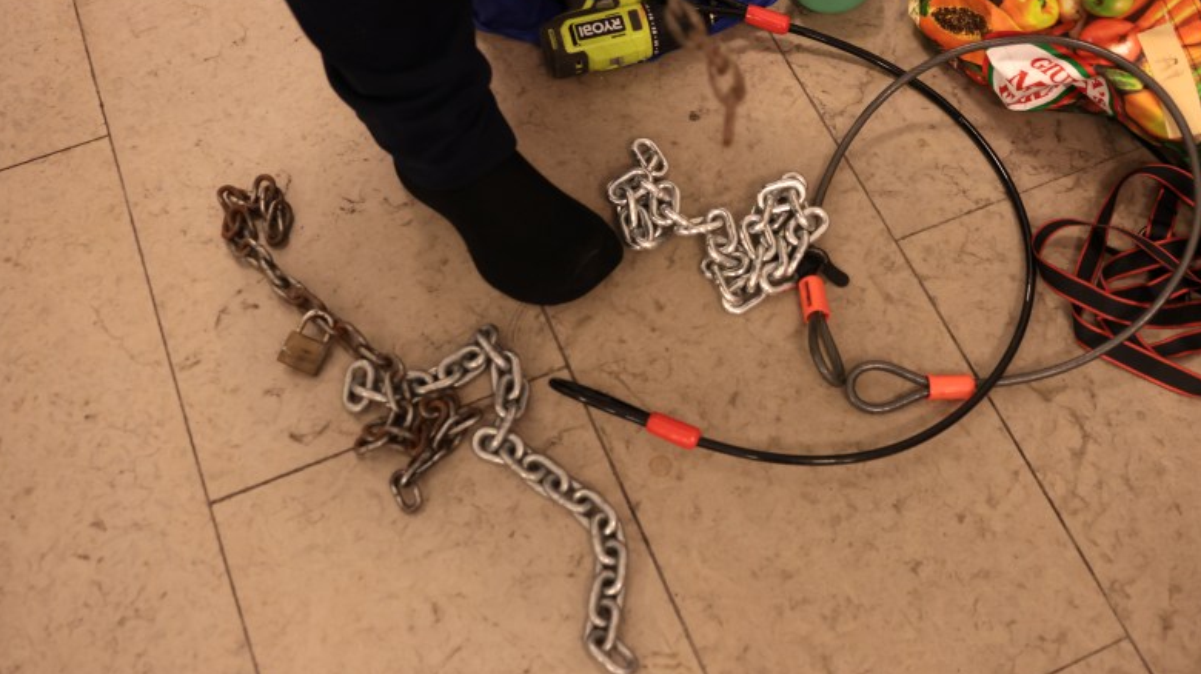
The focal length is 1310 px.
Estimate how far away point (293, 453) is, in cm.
126.8
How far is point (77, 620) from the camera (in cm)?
121.3
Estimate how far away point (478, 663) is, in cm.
120.7
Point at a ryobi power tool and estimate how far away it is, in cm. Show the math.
Pixel: (605, 36)
Edge pixels: (542, 50), (662, 25)
Size in the image = √((662 - 542)² + (50 - 25)²) = 123 px
Real size ≈ 12.7 cm
Distance from the camera = focal length × real size / size in the image = 1310 × 12.7 / 123 = 135.3 cm
